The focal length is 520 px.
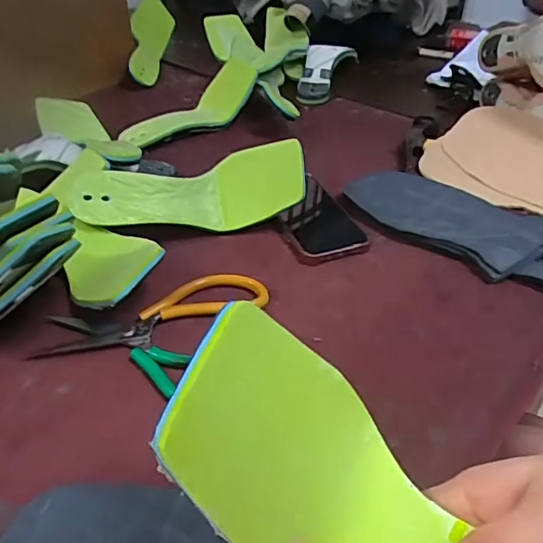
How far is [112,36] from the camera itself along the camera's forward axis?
834mm

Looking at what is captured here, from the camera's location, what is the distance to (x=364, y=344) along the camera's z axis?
0.425 metres

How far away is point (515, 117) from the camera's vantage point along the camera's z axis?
0.653 m

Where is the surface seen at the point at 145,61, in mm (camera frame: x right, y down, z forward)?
(-210, -351, 866)

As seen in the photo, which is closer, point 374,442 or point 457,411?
point 374,442

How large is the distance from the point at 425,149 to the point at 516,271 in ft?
0.795

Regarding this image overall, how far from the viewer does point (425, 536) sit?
20.6 cm

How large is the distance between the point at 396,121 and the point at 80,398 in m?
0.598

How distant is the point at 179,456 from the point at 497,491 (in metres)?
0.125

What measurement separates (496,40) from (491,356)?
1.599ft

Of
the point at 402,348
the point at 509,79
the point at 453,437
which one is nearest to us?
the point at 453,437

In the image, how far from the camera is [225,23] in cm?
94.5

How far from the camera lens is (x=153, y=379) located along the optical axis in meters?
0.392

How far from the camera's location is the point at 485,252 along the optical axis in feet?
1.652

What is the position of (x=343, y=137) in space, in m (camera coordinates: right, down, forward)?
(0.101, -0.189, 0.731)

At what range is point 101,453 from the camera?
0.338m

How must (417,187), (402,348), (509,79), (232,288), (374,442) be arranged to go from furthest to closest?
(509,79), (417,187), (232,288), (402,348), (374,442)

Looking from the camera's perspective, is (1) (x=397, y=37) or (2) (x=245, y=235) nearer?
(2) (x=245, y=235)

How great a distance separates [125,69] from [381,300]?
0.610 metres

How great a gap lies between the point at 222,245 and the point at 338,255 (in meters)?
0.117

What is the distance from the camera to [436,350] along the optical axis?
0.421 meters

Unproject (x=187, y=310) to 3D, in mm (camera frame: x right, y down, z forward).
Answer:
(-71, 33, 438)

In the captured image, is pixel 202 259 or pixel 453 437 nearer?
pixel 453 437
